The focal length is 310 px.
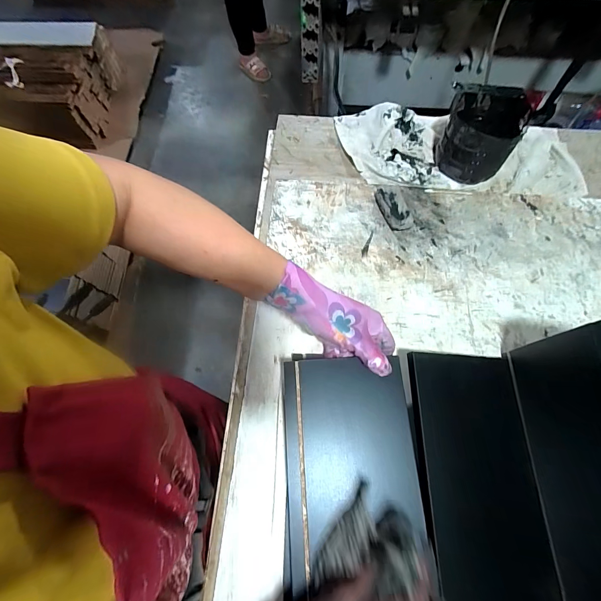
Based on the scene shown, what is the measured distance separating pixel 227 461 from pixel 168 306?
3.949 feet

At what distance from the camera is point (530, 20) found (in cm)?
102.0

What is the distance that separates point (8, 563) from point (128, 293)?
1.511 metres

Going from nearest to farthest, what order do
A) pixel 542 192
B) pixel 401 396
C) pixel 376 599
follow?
pixel 376 599 → pixel 401 396 → pixel 542 192

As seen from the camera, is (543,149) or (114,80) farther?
(114,80)

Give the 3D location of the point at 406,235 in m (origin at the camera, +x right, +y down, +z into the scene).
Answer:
(0.155, -0.095, 0.459)

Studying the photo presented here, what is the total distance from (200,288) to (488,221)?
125.7cm

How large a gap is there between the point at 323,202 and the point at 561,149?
40.7 centimetres

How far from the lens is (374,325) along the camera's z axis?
0.342 meters

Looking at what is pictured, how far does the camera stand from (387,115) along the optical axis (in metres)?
0.516

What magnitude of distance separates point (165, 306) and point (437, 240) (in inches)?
50.25

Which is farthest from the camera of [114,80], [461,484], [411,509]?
[114,80]

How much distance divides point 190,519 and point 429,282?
380 mm

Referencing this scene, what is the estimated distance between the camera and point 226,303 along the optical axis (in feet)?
4.675

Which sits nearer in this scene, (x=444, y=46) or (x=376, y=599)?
(x=376, y=599)

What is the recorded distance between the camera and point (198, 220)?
0.283 m

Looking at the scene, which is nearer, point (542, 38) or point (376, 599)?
point (376, 599)

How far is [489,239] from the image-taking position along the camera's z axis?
45.8 centimetres

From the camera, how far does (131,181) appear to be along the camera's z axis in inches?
10.33

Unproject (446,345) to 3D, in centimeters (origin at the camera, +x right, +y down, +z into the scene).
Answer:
(18.7, 5.8, 40.1)

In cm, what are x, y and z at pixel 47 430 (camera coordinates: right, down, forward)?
(-12.1, 6.2, 15.0)

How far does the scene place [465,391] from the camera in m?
0.490

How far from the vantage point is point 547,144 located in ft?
1.692
